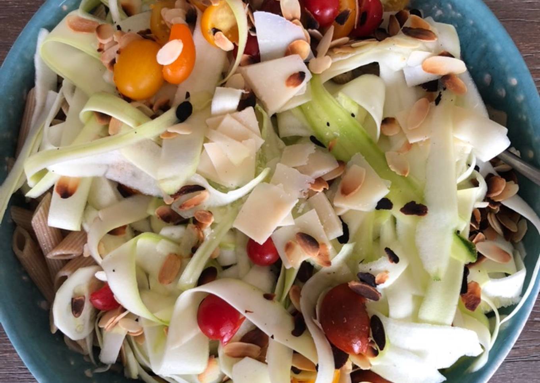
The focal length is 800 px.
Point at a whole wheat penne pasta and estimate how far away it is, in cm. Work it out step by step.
Location: (47, 234)
Endpoints: (41, 199), (54, 276)
Apparent span = sqrt((54 - 41)**2 + (276 - 199)**2) = 78 px
True span ~ 3.4 cm
Depth = focal length * true span / apparent span = 800 * 3.4 / 78 = 34.9 cm
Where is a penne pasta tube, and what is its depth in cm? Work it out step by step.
Location: (33, 262)
Endpoints: (16, 228), (52, 300)
Apparent span = sqrt((52 - 16)**2 + (300 - 228)**2) = 80 px
True span ~ 3.7 cm
Depth = focal length * true span / apparent span = 800 * 3.7 / 80 = 37.0 cm
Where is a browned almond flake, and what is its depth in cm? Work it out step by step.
Location: (241, 350)
Endpoints: (223, 349), (260, 351)
Apparent span = sqrt((260 - 223)**2 + (351 - 349)**2) = 37 px
True span ~ 1.6 cm
Depth = focal length * true span / apparent span = 800 * 1.6 / 37 = 34.6 cm
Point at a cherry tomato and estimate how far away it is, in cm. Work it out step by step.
Location: (346, 320)
Endpoints: (335, 286), (355, 353)
Apparent span = sqrt((355 - 335)**2 + (353 - 286)**2) = 70 px
True span ~ 2.9 cm
Depth = focal length * true span / apparent span = 800 * 2.9 / 70 = 33.1 cm
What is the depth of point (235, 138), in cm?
32.9
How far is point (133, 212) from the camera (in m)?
0.345
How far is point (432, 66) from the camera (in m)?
0.344
